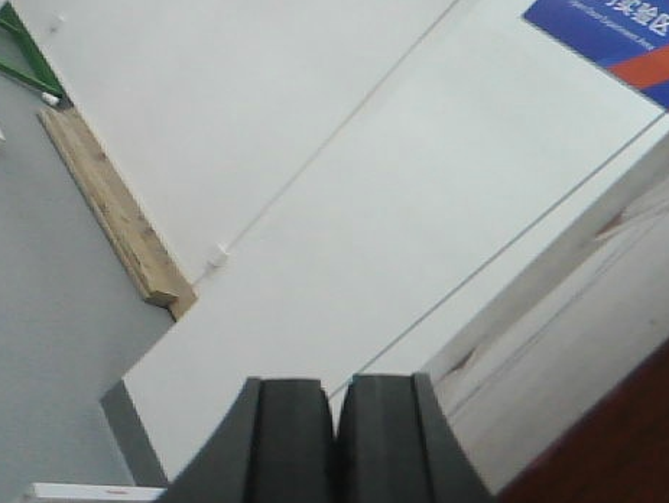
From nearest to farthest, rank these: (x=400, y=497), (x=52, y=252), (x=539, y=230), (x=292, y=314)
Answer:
(x=400, y=497) < (x=539, y=230) < (x=292, y=314) < (x=52, y=252)

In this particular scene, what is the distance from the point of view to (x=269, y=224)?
2169mm

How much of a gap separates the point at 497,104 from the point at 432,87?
20.3 centimetres

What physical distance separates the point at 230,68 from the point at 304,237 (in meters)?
1.39

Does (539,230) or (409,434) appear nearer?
(409,434)

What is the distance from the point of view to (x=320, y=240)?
200.8 cm

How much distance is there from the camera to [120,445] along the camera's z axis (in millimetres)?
2204

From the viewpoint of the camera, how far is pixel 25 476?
5.972 ft

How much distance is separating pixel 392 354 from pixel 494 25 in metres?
0.89

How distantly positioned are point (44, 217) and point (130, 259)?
37.8cm

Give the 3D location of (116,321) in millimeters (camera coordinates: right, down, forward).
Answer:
(-823, 265, 2719)

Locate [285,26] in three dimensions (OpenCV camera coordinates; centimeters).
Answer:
(-20.7, -94.8, 302.0)

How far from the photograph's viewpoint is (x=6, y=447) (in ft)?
6.12

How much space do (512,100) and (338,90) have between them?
1118 millimetres

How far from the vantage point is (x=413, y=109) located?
197.3 cm

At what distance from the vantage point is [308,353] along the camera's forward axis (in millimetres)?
1903

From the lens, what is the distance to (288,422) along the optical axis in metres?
0.10

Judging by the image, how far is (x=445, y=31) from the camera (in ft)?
8.69

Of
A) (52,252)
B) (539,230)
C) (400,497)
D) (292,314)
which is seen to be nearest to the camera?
(400,497)

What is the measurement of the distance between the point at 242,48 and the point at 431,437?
10.496ft

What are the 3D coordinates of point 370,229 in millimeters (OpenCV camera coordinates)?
(97, -60, 1921)

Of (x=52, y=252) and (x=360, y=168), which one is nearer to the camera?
(x=360, y=168)

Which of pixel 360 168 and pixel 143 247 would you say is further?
pixel 143 247
